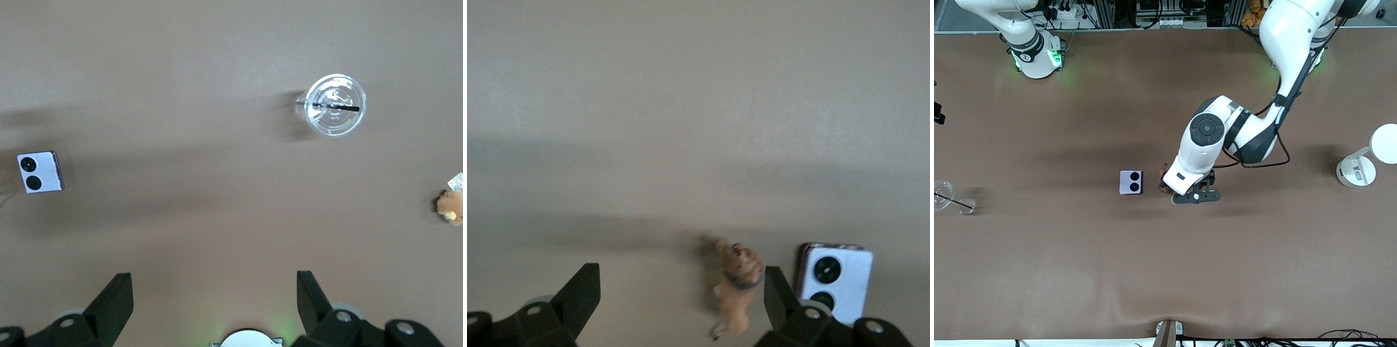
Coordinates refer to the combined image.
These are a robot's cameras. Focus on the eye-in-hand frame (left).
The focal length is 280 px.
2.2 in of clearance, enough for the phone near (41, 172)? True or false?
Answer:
false
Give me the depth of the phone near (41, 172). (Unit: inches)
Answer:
22.7
